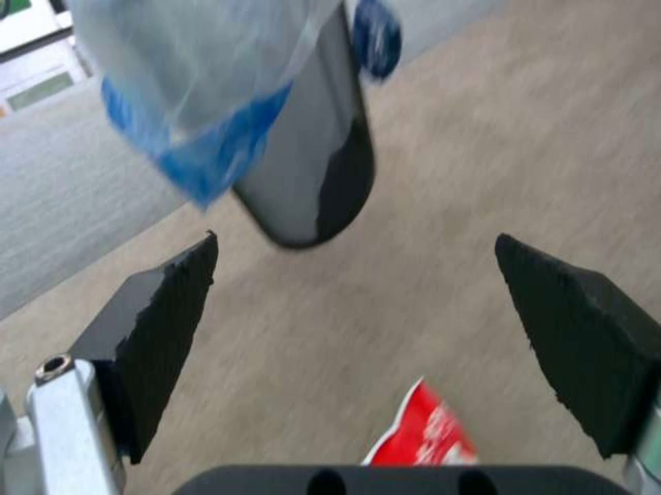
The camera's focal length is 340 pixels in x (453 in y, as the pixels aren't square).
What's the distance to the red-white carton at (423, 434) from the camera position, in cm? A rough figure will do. 30 cm.
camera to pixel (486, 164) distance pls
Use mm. 567 mm.
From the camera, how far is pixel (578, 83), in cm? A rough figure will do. 64 cm.
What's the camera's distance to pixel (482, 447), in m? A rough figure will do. 0.31 m.
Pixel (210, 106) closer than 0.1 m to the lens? No.
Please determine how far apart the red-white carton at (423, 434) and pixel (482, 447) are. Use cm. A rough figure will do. 6 cm.
